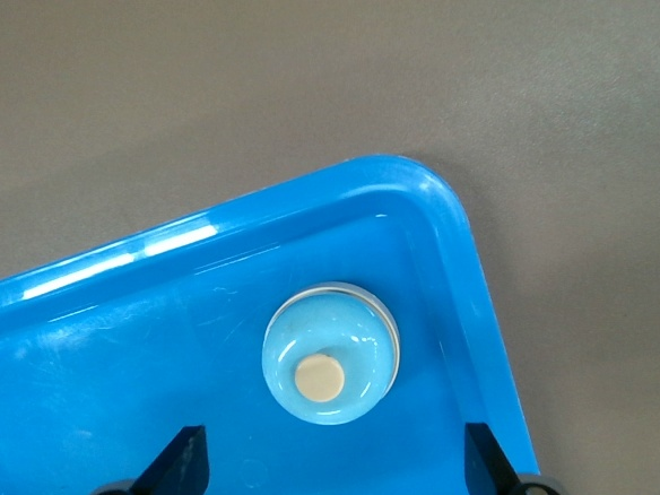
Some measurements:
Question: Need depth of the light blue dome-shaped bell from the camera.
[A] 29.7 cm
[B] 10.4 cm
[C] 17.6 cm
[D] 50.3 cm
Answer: [C]

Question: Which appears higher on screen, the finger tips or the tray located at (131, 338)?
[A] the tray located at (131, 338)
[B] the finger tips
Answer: [A]

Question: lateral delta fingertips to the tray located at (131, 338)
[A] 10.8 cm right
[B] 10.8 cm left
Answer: [B]

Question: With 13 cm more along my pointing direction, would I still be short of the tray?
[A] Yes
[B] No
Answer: [B]

